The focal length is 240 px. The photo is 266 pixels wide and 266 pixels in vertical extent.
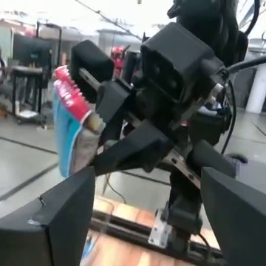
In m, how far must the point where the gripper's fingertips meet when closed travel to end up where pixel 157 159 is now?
0.10

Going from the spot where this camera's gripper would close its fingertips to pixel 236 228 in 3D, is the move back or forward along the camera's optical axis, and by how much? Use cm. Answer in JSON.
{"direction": "back", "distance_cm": 3.2}

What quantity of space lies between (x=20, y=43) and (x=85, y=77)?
15.640 ft

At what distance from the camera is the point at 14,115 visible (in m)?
4.47

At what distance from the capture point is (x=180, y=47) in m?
0.18

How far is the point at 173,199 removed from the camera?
2.099 feet

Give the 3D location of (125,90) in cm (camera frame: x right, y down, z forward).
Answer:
(-0.7, -3.9, 22.1)

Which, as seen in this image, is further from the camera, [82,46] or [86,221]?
[82,46]

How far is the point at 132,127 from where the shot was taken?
0.770 feet

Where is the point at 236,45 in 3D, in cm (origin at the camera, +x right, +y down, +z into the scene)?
(11.4, -9.7, 26.8)

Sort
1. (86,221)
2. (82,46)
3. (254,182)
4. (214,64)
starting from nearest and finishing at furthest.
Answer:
1. (86,221)
2. (214,64)
3. (82,46)
4. (254,182)

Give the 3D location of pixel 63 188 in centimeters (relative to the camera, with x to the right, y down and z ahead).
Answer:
(-2.4, 1.9, 8.1)

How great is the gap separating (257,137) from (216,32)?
6135 millimetres

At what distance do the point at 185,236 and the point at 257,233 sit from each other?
2.174ft

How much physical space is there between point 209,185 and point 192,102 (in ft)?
0.42

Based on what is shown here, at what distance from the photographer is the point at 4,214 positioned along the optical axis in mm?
2004

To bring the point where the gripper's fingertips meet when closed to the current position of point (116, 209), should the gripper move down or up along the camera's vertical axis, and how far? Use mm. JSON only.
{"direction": "down", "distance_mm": 242}

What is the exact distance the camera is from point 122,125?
9.37 inches

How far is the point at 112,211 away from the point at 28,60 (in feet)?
14.39

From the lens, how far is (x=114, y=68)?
240 millimetres

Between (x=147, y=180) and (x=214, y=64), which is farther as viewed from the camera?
(x=147, y=180)

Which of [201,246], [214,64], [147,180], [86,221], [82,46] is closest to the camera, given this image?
[86,221]

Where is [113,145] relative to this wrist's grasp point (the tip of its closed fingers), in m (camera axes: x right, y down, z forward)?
(-0.023, -0.010, 0.087)

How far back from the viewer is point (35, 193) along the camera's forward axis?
2.39 m

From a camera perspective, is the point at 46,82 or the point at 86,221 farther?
the point at 46,82

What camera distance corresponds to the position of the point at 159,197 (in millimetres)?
2669

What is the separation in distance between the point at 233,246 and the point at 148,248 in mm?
662
